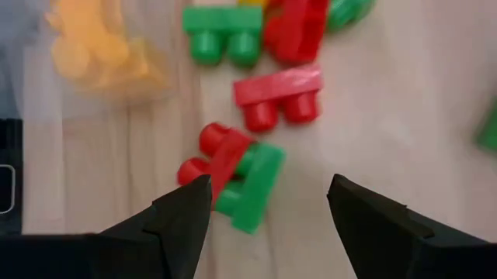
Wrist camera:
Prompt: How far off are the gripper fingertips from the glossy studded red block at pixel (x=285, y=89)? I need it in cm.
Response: Around 8.9 centimeters.

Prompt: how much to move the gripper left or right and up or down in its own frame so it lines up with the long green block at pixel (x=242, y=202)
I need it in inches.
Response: 0.6 inches left, then 1.8 inches down.

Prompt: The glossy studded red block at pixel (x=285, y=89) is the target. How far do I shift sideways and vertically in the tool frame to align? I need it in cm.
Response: 1.5 centimeters right, then 2.7 centimeters up.

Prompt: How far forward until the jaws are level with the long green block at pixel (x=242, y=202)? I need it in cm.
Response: Around 5.1 centimeters.

